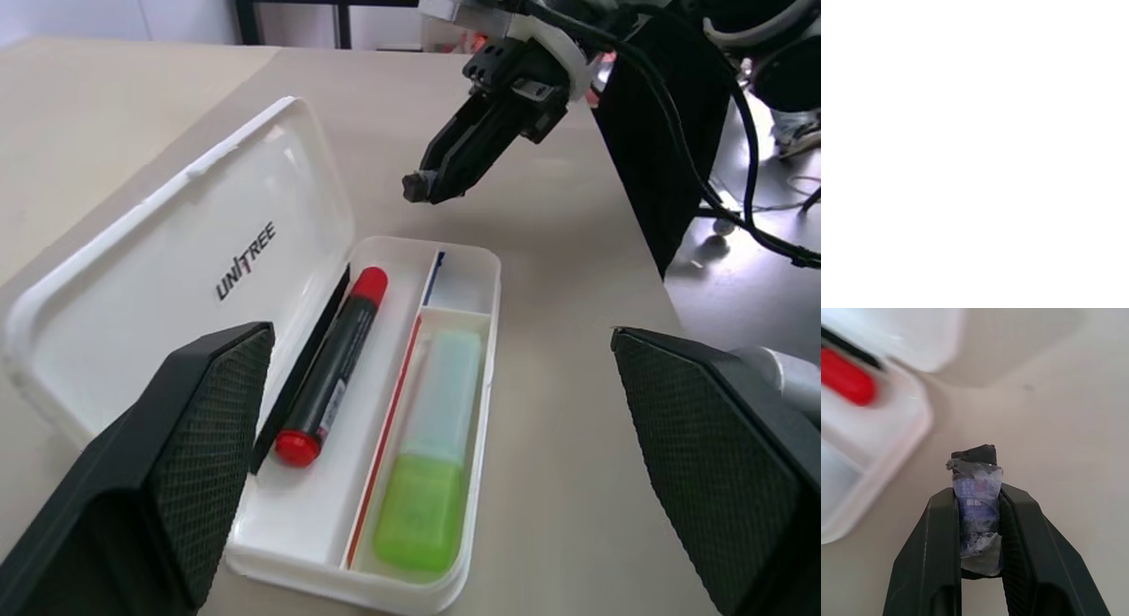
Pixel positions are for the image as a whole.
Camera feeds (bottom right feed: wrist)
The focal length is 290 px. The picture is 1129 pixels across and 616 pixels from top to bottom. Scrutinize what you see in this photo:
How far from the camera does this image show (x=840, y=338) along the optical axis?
0.155 meters

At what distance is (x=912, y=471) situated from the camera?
135 mm

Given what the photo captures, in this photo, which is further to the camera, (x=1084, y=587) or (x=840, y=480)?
(x=840, y=480)

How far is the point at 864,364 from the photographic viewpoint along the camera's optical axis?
0.152 metres

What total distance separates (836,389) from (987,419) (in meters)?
0.079

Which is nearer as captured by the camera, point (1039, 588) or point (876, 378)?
point (1039, 588)

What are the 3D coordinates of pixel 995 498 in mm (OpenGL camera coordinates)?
(6, -11, -86)

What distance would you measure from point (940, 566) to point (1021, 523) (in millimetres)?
23

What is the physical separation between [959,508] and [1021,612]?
0.105ft

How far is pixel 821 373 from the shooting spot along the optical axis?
141mm

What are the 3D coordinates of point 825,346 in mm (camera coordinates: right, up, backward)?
(-81, 63, -150)

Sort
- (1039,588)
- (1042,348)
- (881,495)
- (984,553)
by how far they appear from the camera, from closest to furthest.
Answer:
(1039,588)
(984,553)
(881,495)
(1042,348)

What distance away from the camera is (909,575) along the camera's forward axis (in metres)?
0.060

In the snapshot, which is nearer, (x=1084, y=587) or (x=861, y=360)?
(x=1084, y=587)

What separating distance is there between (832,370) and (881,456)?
0.051 metres

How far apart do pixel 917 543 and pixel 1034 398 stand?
11.1 cm

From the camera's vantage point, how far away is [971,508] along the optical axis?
0.275 feet

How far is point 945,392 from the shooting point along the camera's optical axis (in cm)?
15.0

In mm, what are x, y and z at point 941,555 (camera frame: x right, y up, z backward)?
(-7, -21, -62)

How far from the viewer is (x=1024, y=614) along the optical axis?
2.54 inches

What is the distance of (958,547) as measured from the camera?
0.213 feet

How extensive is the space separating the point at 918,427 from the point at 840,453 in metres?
0.041

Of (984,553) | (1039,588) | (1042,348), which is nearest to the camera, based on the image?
(1039,588)
